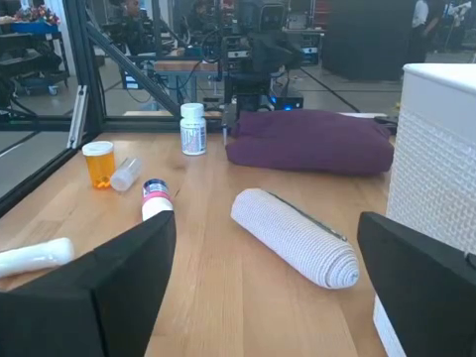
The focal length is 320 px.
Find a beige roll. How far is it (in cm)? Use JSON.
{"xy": [297, 238], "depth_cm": 32.9}
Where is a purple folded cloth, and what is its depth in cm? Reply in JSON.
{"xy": [310, 139], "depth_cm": 55.7}
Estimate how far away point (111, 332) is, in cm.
6.5
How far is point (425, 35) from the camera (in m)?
4.175
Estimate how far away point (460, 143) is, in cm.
16.5
